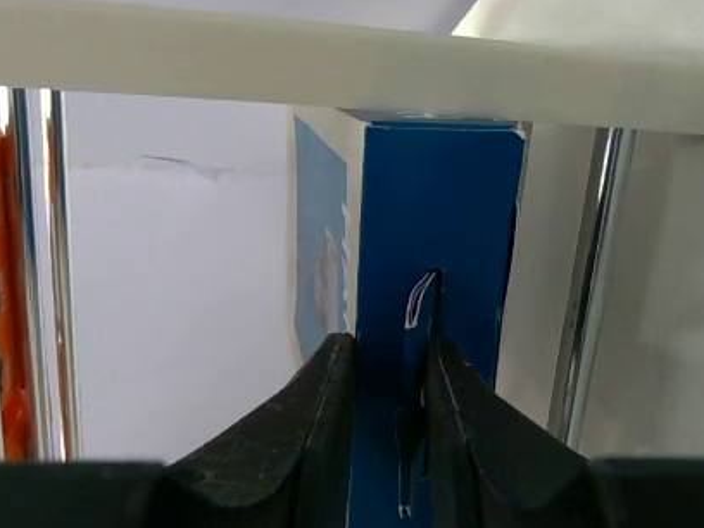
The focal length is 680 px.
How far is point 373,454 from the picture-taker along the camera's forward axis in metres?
0.150

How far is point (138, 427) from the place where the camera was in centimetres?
64.0

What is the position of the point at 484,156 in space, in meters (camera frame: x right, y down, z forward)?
(0.027, -0.022, 0.137)

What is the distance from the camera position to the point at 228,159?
2.122ft

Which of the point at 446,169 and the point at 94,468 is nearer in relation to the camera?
the point at 94,468

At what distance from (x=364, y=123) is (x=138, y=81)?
1.73 inches

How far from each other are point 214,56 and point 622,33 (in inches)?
5.09

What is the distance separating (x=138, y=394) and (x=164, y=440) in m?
0.050

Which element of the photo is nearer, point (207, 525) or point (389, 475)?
point (207, 525)

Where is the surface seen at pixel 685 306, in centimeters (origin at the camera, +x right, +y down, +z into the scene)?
(8.6, 1.1, 16.9)

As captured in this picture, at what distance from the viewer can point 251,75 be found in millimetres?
135

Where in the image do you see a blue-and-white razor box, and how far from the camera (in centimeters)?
[440, 207], 13.8 centimeters

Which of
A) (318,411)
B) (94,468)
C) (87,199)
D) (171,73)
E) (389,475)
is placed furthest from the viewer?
(87,199)

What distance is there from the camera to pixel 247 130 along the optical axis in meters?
0.587

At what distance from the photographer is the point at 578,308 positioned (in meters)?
0.176

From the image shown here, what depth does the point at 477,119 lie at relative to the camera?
147 millimetres

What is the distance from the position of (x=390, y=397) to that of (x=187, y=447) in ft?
1.784

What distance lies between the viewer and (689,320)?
16.8 centimetres
